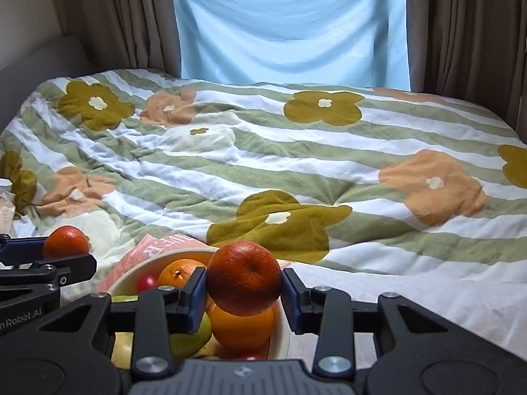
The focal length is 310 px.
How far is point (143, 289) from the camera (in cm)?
31.6
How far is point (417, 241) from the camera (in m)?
0.570
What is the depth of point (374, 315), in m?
0.087
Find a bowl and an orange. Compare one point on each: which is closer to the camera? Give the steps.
Bowl: pixel (125, 286), depth ≈ 32.1 cm
Orange: pixel (243, 282), depth ≈ 12.4 cm
Depths: 12.4 < 32.1
Closer to the camera: orange
